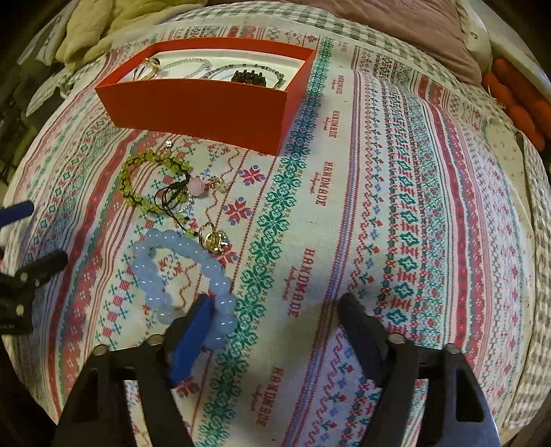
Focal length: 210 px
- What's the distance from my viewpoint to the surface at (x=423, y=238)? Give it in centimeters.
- Its depth is about 12.9 centimeters.
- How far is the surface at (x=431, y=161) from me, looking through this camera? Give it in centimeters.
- The surface at (x=431, y=161) sits about 15.7 centimeters away.
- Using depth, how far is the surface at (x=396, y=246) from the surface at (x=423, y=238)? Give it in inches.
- That's roughly 1.1 inches.
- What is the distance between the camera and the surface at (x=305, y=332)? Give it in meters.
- 0.110 meters.
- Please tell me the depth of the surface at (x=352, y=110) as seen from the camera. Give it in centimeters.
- Looks like 16.9 centimeters.
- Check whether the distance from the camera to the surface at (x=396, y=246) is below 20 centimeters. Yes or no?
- yes
